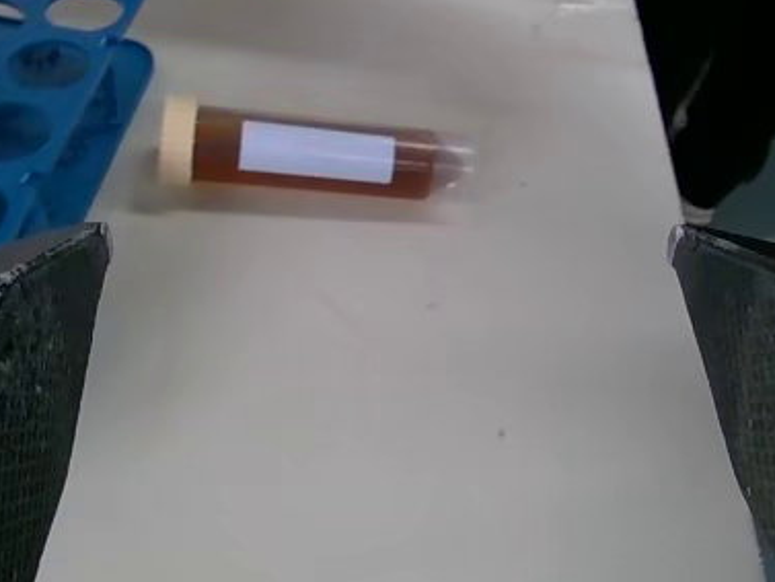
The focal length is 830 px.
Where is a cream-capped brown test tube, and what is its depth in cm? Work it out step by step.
Pixel: (206, 142)
Opposite edges: (162, 139), (459, 178)
Apparent span = sqrt((459 - 162)^2 + (178 - 139)^2) = 300 px
Real span ≈ 11.5 cm
Depth = focal length * real span / apparent span = 830 * 11.5 / 300 = 31.8 cm
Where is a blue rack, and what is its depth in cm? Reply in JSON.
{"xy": [1, 128], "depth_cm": 26.8}
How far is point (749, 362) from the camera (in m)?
0.08
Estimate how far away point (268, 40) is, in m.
0.38
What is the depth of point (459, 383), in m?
0.27
